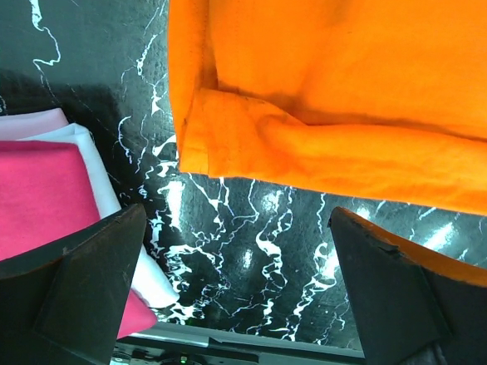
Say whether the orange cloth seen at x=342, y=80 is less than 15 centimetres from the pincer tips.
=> yes
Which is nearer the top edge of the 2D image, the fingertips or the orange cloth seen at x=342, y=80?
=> the orange cloth seen at x=342, y=80
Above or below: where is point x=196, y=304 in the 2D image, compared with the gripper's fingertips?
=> below
